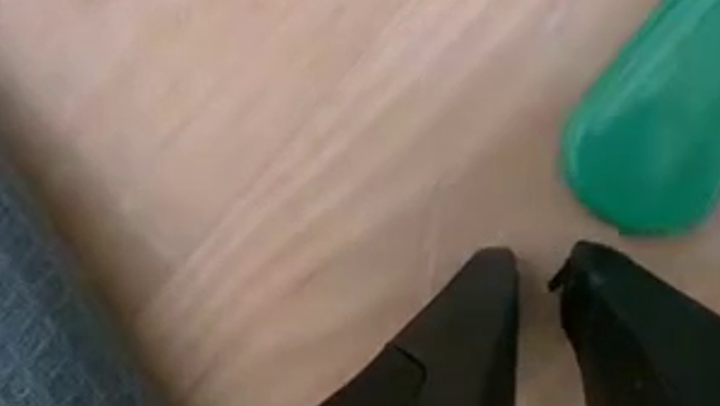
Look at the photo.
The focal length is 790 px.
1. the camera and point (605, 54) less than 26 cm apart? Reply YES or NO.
YES.
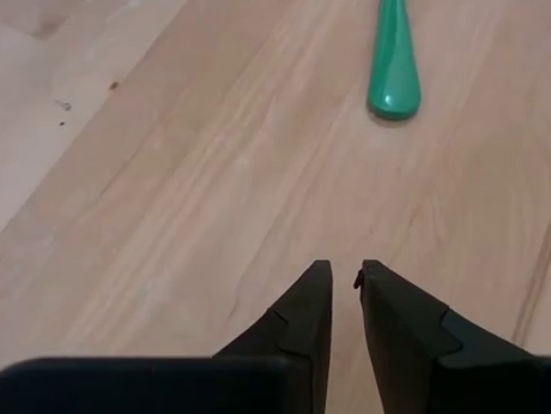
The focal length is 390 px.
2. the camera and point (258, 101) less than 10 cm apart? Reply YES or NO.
NO.
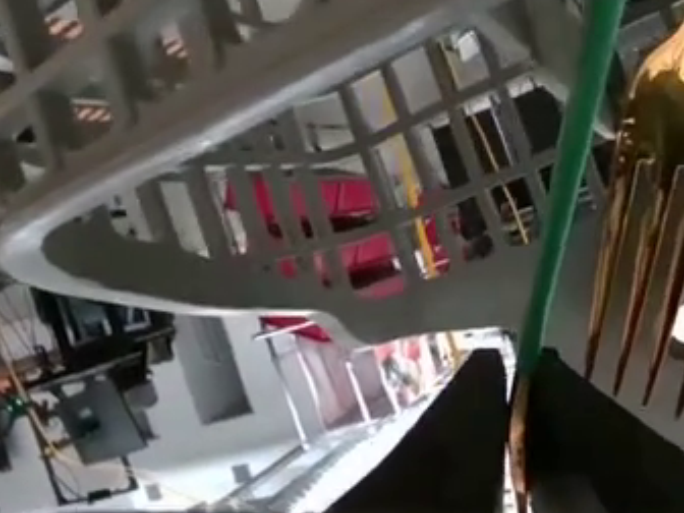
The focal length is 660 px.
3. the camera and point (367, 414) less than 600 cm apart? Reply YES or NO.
YES.
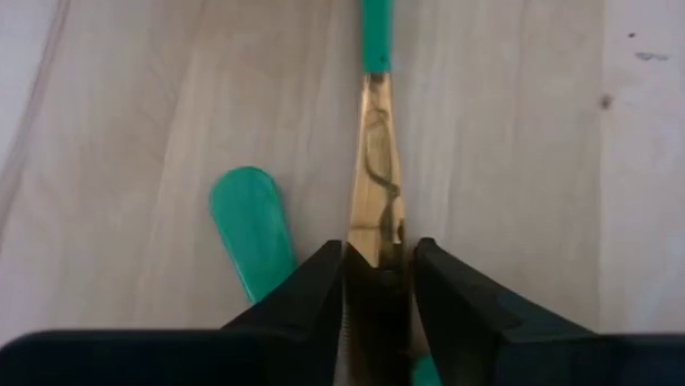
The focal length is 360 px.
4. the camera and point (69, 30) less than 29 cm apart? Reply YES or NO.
YES.
